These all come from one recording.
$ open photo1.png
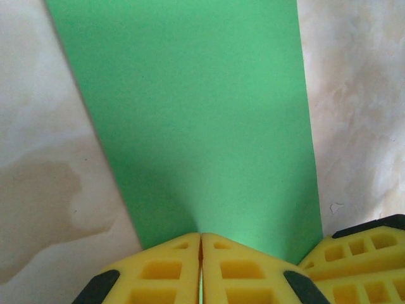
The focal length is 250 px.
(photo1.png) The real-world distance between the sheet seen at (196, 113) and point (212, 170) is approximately 2.2 cm.
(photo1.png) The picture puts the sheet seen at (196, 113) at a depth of 8.7 cm.
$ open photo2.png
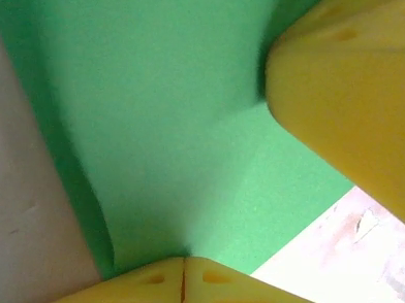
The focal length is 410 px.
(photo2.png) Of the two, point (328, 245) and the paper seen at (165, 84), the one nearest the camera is the paper seen at (165, 84).
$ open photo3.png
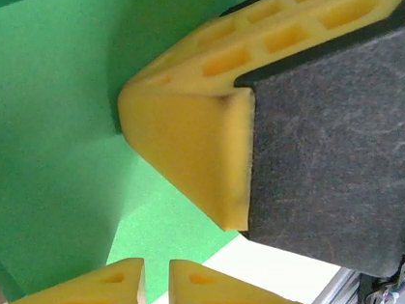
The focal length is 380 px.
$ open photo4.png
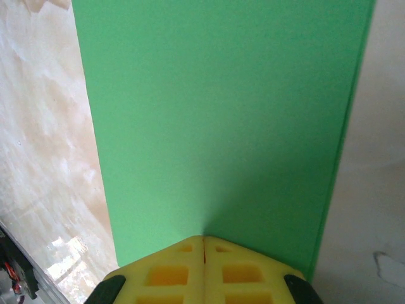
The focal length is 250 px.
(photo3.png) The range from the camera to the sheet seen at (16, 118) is 7.6 cm.
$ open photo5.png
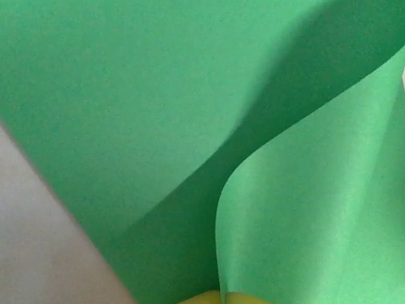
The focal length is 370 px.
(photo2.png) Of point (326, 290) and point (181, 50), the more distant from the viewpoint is point (326, 290).
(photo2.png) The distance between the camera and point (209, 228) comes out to 9.5 cm.
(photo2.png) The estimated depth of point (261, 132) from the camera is 9.3 cm.
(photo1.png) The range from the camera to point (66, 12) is 6.2 cm.
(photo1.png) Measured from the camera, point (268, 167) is 11.1 cm away.
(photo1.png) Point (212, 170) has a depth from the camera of 9.4 cm.
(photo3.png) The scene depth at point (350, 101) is 6.6 cm.
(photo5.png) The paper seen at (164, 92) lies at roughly 8.0 cm from the camera.
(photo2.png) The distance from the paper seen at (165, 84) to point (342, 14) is 3.5 cm.
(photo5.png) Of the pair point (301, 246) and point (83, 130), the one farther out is point (301, 246).
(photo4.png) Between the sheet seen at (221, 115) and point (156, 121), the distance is 2.8 cm.
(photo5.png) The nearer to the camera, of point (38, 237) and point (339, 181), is point (38, 237).
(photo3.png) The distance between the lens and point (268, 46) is 8.0 cm.
